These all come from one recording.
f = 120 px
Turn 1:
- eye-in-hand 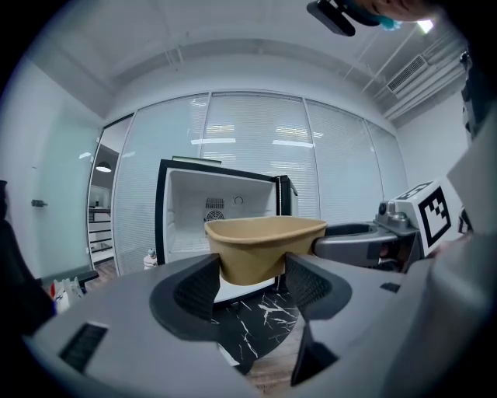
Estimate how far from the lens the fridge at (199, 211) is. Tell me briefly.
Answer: I'd say 497 mm.
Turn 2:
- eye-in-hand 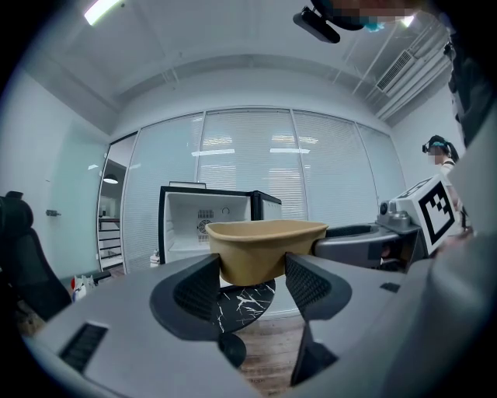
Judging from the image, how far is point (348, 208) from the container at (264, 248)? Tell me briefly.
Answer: I get 1413 mm.
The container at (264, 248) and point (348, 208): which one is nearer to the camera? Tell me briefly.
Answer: The container at (264, 248).
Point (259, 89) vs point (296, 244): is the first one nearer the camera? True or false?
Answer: False
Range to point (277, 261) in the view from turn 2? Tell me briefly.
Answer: Looks like 91 mm.
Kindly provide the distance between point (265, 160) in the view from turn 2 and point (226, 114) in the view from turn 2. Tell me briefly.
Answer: Straight line: 801 mm.
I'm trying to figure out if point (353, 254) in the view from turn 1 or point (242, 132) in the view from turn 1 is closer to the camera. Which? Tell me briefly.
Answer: Point (353, 254) in the view from turn 1 is closer to the camera.
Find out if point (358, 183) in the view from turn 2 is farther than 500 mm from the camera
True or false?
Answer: True
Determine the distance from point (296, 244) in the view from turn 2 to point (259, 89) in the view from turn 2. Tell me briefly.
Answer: About 1958 mm.
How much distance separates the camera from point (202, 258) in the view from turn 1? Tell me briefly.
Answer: Maybe 77 mm.
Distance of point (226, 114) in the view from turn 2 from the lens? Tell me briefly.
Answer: Estimated at 1240 mm.
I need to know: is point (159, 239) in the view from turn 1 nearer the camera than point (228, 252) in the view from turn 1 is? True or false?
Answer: False
